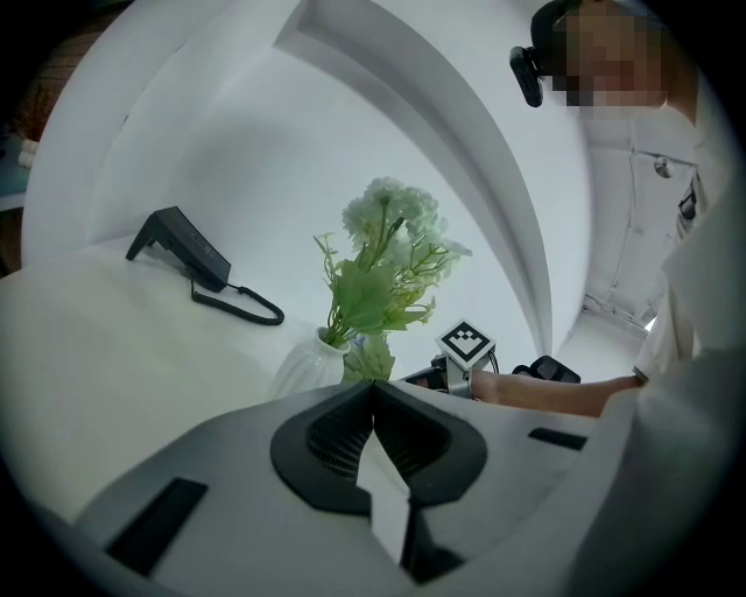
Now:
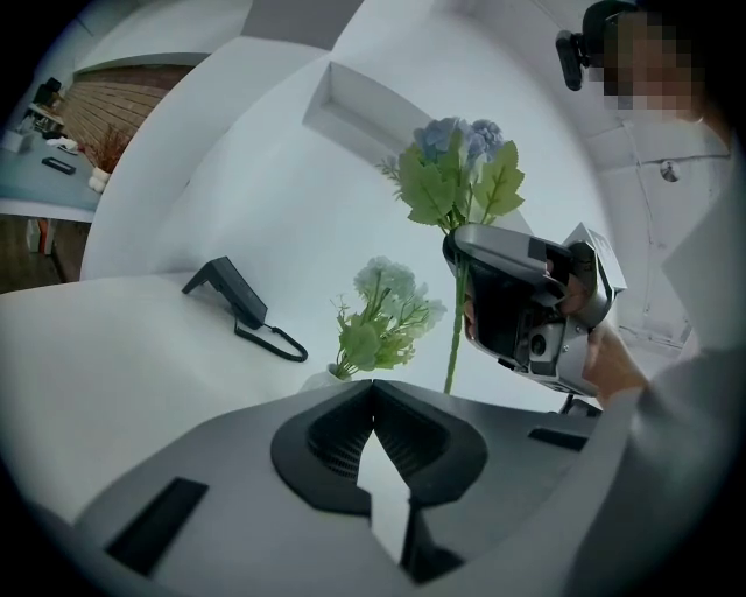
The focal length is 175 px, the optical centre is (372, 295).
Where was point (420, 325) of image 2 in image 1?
[434, 273]
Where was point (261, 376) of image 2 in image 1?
[231, 349]
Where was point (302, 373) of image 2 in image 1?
[281, 340]
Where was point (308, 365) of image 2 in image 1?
[286, 328]
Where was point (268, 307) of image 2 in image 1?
[232, 263]
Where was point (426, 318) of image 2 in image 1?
[442, 264]
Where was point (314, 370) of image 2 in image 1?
[297, 335]
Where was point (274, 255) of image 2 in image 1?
[234, 199]
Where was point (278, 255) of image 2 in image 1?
[238, 199]
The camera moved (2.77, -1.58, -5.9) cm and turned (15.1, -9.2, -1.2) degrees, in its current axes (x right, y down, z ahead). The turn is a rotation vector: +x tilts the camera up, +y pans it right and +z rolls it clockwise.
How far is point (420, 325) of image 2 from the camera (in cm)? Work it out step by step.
In image 1: (434, 273)
Lens distortion: small
Without the rotation = (434, 273) rotated by (-15.1, 9.2, 1.2) degrees = (468, 321)
Shift in x = 468 - 420 = 48 px
Pixels from centre = 468 - 372 = 96 px
Depth = (focal length * move right - pixels from centre * move ahead) / shift = (175 * 2.77 - 96 * (-5.9)) / 48 = (484.75 - (-566.4)) / 48 = 1051.15 / 48 = 21.9 cm
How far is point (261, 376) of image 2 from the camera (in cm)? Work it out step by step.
In image 1: (231, 349)
Lens distortion: too large to triangulate
Estimated depth ~ 27.3 cm
